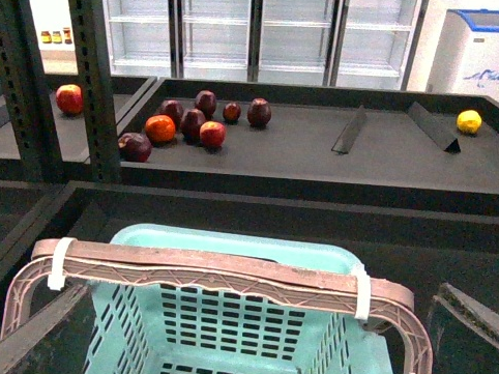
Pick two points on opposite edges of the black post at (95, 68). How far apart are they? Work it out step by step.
Actual size ≈ 5.5 cm
Edge pixels: (78, 71), (108, 66)
Apparent size = √((108 - 78)² + (71 - 66)²) = 30 px
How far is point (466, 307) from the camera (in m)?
0.086
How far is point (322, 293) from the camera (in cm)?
25.6
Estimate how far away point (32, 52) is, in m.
0.764
